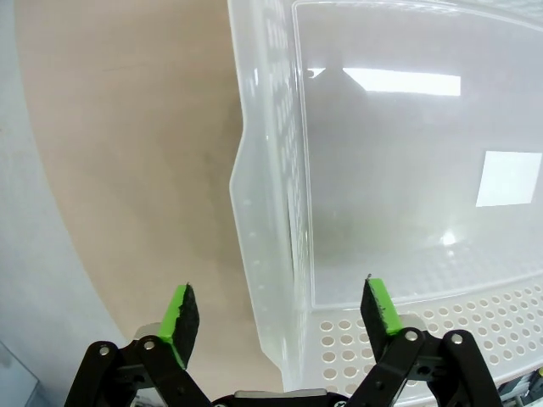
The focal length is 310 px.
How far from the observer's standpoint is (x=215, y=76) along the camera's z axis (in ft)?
0.446

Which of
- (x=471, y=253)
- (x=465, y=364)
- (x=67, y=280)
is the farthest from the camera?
(x=67, y=280)

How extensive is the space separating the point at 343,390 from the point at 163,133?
0.172 metres

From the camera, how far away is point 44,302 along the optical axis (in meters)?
0.241

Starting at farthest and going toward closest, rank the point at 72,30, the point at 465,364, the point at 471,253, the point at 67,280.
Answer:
the point at 67,280 > the point at 471,253 > the point at 72,30 > the point at 465,364

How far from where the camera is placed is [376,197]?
0.161 metres

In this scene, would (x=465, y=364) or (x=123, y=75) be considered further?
(x=123, y=75)

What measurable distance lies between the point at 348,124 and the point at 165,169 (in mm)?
99

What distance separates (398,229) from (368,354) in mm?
79

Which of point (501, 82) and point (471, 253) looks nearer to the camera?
point (501, 82)

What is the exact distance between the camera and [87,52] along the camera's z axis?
130 mm

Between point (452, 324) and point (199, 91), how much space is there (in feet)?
0.694

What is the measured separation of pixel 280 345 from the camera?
0.111 meters

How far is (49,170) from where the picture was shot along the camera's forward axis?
0.164 m

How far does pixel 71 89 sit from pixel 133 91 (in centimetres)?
4.3

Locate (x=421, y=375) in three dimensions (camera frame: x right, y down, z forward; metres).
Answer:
(0.055, 0.061, 0.091)

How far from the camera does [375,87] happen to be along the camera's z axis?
134 millimetres

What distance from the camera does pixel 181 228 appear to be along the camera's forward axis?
178 mm

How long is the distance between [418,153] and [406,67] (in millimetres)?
46

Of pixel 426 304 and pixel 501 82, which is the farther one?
pixel 426 304

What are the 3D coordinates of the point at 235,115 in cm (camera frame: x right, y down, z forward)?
(-1.8, -4.5, 14.5)

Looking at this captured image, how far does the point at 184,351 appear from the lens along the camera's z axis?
0.359ft

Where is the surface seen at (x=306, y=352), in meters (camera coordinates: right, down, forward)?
(0.022, 0.089, 0.174)
